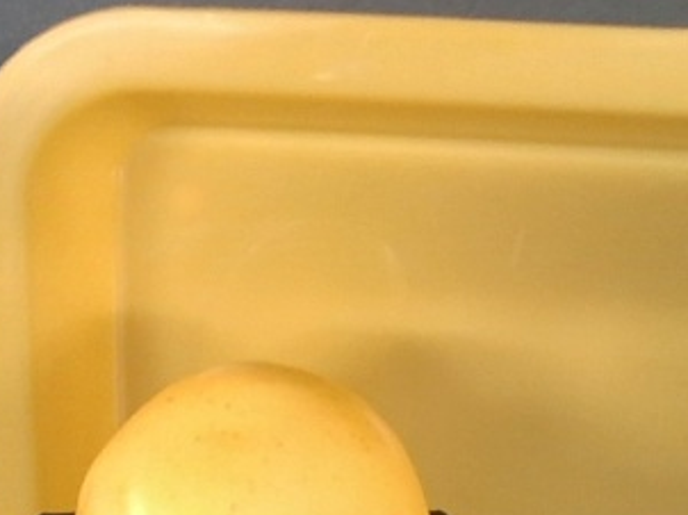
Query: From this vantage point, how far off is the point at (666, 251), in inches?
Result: 7 in.
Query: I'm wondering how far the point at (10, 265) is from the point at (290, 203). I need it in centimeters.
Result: 6 cm.
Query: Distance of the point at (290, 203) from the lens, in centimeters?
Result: 18 cm.
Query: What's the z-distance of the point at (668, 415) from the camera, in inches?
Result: 8 in.
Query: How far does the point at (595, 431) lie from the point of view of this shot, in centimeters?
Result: 19 cm.
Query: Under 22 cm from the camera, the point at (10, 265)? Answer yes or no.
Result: Yes.
